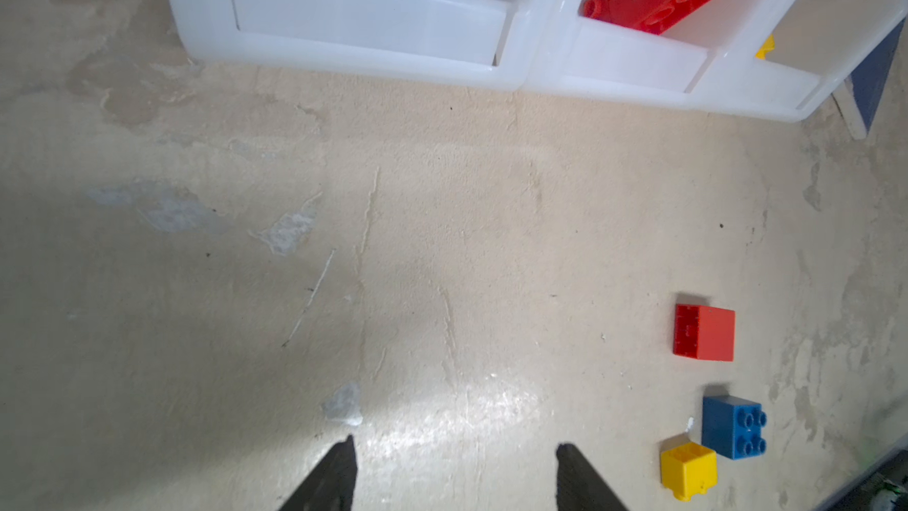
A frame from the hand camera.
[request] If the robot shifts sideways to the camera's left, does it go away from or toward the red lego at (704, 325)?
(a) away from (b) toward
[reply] a
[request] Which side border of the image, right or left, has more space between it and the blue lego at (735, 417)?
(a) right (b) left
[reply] b
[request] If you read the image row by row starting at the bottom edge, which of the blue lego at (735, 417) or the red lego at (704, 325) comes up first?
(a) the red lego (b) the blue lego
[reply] b
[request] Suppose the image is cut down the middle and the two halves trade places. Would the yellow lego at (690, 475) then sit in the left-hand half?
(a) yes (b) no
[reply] a
